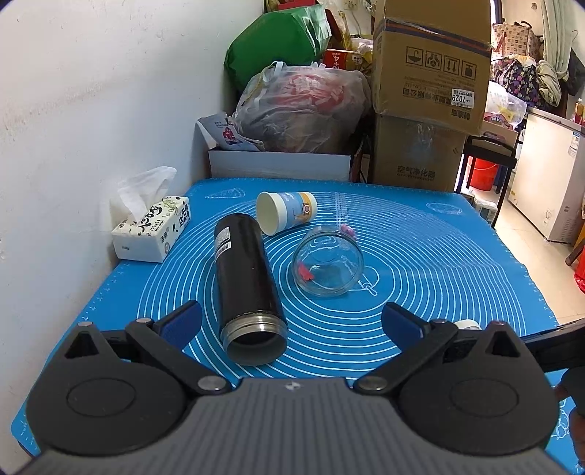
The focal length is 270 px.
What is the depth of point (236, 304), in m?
0.23
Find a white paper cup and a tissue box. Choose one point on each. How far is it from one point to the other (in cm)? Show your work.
White paper cup: pixel (279, 212), depth: about 40.1 cm
Tissue box: pixel (149, 239), depth: about 34.8 cm
Difference across the image: about 18.7 cm
Depth difference = 40.1 - 34.8 = 5.3 cm
Straight-line distance = sqrt(difference across the image^2 + depth difference^2) = sqrt(18.7^2 + 5.3^2) = 19.4 cm
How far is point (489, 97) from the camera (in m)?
0.60
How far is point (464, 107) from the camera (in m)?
0.47
